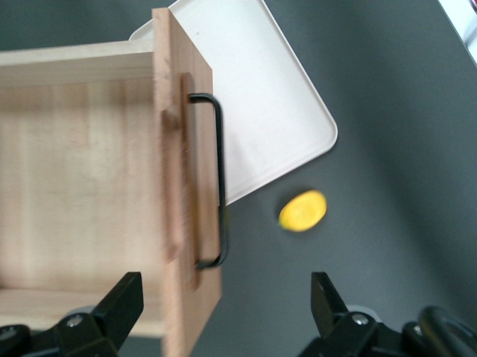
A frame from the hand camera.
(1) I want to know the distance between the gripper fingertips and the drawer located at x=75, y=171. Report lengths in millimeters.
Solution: 301
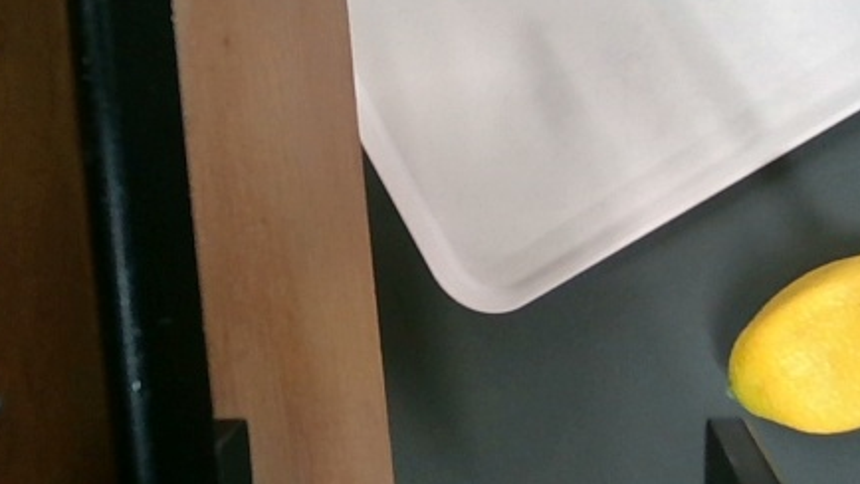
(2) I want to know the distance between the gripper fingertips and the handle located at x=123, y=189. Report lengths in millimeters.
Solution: 85
